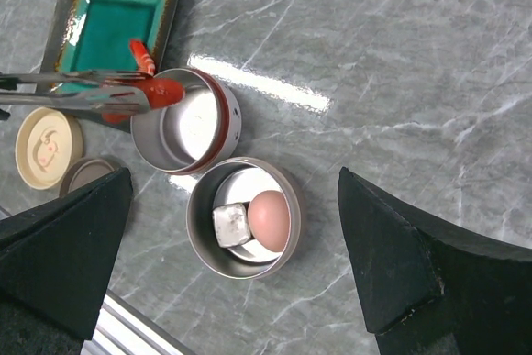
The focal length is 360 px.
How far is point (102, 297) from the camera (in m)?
0.121
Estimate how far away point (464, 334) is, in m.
0.066
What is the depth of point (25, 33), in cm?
57.6
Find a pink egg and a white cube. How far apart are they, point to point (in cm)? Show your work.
Pink egg: at (270, 220), depth ≈ 33.5 cm
White cube: at (229, 224), depth ≈ 36.4 cm
Offset across the image ≈ 4.0 cm
Depth offset = 36.4 − 33.5 = 2.9 cm
Total distance = √(offset across the image² + depth offset²) = √(4.0² + 2.9²) = 4.9 cm
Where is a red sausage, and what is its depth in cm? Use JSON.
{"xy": [160, 92], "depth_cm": 31.3}
